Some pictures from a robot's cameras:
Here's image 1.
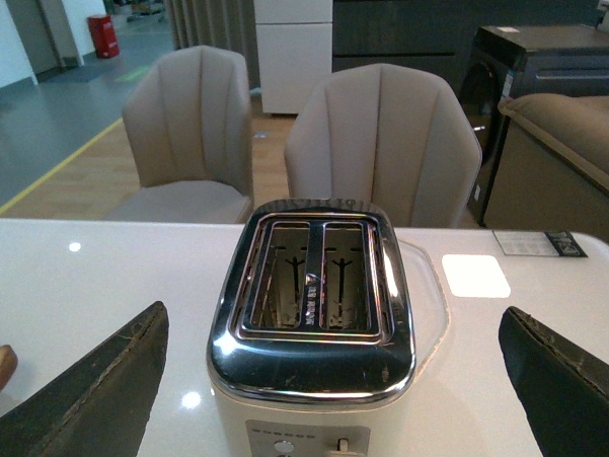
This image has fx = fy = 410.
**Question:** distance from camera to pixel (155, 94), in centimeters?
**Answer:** 137.0 cm

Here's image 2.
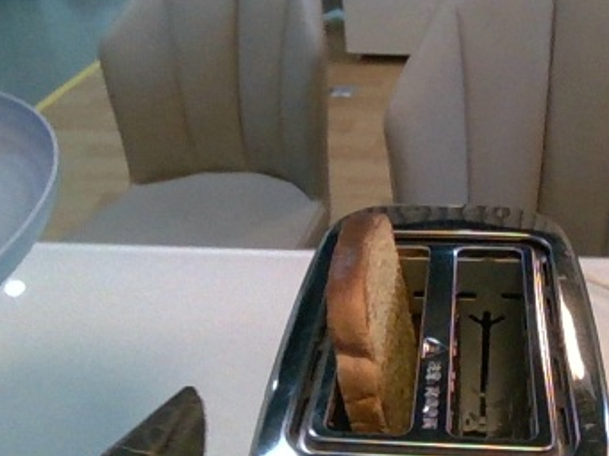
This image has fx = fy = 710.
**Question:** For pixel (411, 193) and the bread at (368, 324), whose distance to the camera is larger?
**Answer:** Pixel (411, 193)

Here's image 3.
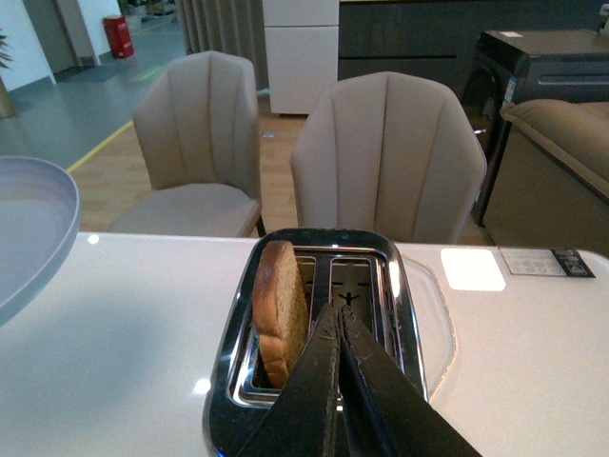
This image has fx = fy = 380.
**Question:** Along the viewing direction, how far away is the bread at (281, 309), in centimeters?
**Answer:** 29.1 cm

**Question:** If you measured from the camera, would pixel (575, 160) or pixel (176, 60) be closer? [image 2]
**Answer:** Pixel (575, 160)

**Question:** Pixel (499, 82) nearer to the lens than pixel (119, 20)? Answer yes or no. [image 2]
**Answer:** Yes

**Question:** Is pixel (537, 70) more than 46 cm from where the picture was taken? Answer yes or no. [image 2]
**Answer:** Yes

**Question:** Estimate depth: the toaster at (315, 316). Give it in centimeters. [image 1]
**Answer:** 31.0 cm

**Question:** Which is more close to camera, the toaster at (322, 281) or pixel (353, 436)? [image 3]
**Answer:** Pixel (353, 436)

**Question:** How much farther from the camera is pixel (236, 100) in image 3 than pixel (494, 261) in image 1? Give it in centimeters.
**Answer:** 60.0 cm

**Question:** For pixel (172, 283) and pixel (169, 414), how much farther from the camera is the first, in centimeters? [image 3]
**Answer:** 18.2 cm

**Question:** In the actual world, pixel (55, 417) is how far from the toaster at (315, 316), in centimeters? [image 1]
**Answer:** 25.4 cm

